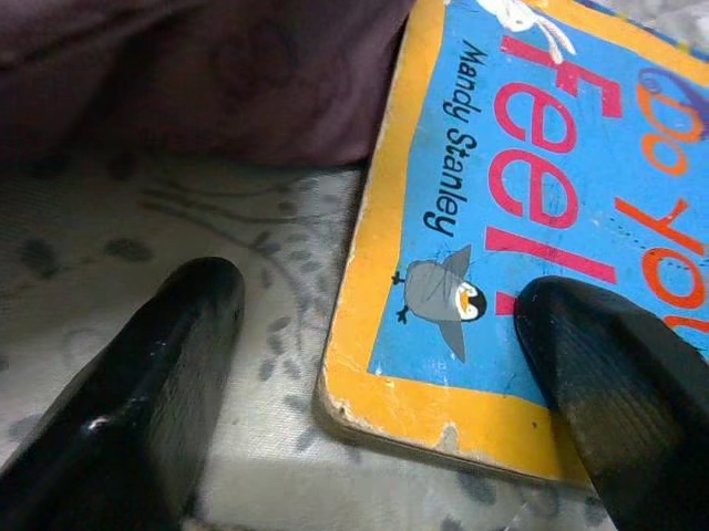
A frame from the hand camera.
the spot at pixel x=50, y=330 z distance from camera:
87 millimetres.
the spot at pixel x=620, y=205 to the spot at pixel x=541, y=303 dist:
50 millimetres.
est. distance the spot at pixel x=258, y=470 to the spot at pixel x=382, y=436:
24 millimetres.
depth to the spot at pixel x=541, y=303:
94 millimetres.
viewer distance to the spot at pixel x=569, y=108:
130 millimetres.
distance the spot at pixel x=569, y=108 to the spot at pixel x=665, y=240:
45 millimetres.
